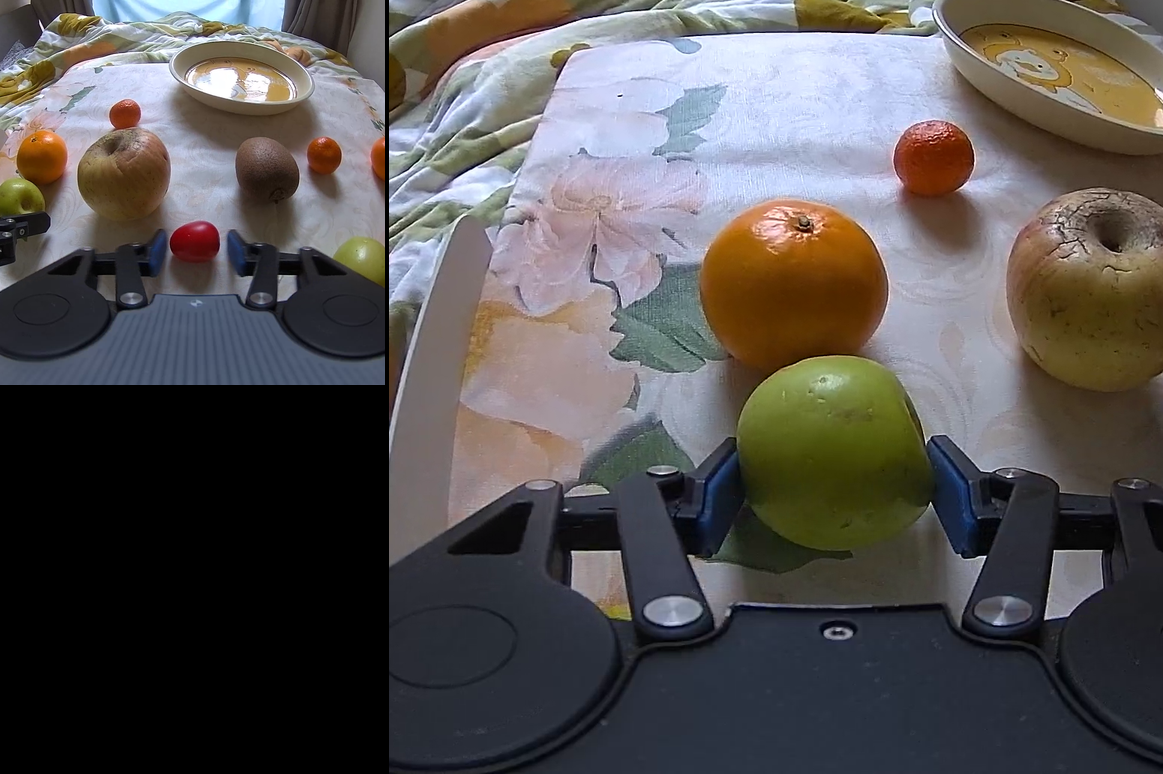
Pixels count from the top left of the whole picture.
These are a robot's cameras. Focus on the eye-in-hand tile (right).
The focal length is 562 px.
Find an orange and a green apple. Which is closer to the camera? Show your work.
Orange: pixel (793, 283), depth ≈ 15.7 cm
Green apple: pixel (834, 452), depth ≈ 11.8 cm
Compare the depths: 11.8 < 15.7
Answer: green apple
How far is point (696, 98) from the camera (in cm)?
27.9
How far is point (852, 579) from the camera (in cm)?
14.7
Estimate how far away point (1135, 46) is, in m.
0.35
